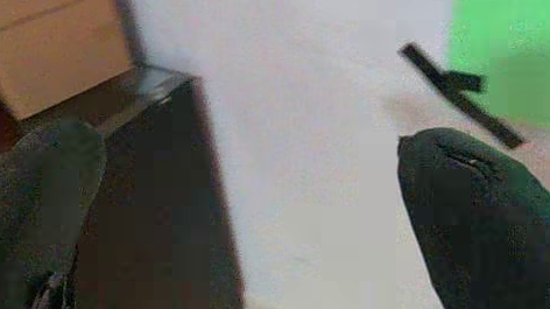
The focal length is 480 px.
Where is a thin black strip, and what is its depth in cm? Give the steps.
Pixel: (410, 51)
Endpoints: (403, 48), (517, 146)
Apparent size = √((517 - 403)² + (146 - 48)²) = 150 px
Physical size ≈ 12.2 cm
Depth = focal length · physical size / apparent size = 480 · 12.2 / 150 = 39.0 cm
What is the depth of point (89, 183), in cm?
9.1
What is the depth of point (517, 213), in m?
0.067
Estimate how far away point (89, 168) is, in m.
0.091
